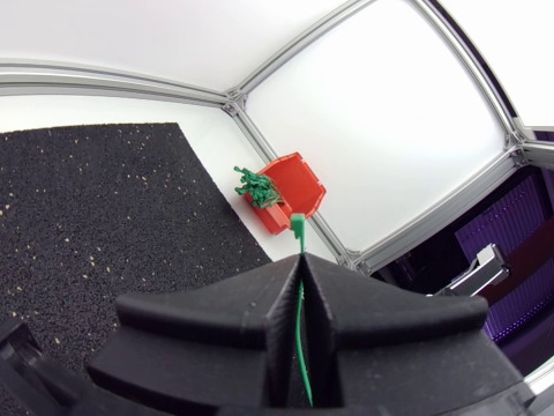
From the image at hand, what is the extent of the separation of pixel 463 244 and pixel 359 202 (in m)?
2.25

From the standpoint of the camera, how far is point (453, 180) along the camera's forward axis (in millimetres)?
719

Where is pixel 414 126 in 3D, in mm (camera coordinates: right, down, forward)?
(431, -252, 711)

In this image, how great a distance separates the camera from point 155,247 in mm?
319

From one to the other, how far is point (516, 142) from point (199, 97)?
1009 mm

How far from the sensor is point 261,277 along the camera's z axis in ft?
0.23

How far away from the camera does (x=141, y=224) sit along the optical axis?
1.049 ft

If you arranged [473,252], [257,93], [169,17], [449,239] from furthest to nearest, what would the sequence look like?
[473,252], [449,239], [257,93], [169,17]

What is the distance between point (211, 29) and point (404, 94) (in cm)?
59.4

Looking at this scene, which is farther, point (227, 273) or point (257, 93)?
point (257, 93)

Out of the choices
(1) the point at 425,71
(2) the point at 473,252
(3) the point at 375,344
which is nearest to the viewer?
(3) the point at 375,344

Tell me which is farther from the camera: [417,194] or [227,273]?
[417,194]

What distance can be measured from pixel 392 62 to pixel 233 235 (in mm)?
698

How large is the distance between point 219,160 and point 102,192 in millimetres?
359

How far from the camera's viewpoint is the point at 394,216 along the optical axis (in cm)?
81.5

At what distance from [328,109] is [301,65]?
17.5 cm

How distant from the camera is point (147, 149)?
40.1 cm

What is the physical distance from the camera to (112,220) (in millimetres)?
282

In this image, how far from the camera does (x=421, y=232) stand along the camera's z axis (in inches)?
29.93

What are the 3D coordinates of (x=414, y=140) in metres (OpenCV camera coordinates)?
(0.433, -0.209, 0.723)

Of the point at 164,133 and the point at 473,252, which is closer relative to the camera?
the point at 164,133

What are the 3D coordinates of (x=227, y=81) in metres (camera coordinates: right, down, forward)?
(-0.163, -0.396, 0.751)

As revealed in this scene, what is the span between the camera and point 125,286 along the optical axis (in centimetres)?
25.1
